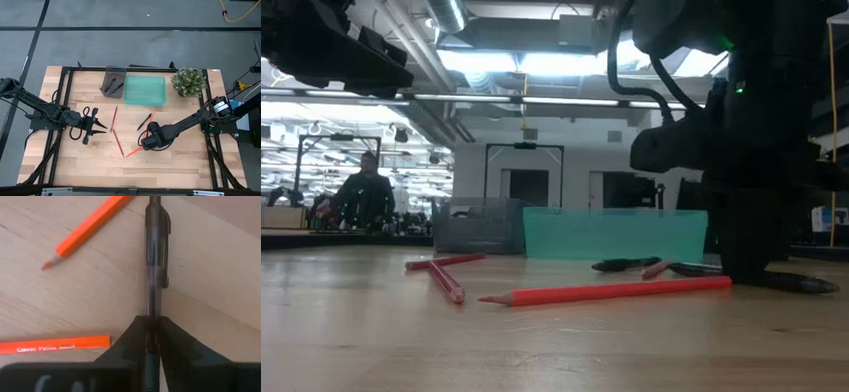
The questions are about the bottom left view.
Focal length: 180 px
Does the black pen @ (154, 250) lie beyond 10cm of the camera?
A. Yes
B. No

B. No

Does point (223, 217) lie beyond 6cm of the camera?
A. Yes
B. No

A. Yes

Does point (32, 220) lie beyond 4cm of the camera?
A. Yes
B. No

A. Yes

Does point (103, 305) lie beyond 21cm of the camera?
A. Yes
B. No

B. No

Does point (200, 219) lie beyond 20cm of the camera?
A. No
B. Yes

A. No

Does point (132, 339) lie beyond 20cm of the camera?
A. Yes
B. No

B. No

